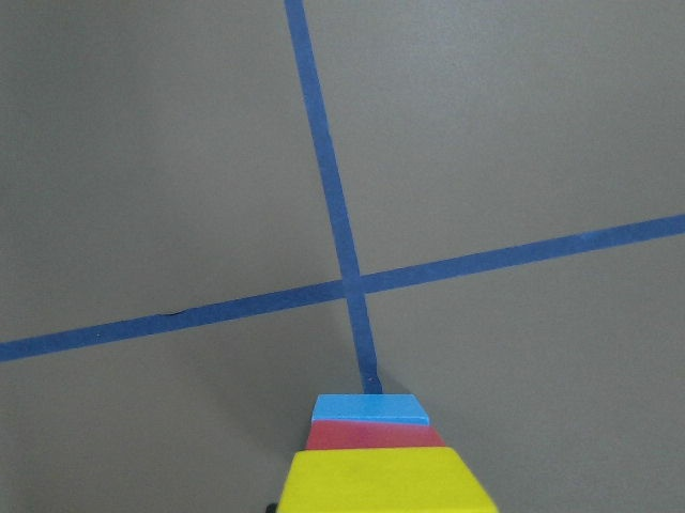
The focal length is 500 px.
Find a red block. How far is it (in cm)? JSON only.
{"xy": [329, 433], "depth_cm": 19.7}
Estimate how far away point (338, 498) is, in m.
0.133
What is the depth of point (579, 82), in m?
0.264
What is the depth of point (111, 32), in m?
0.271
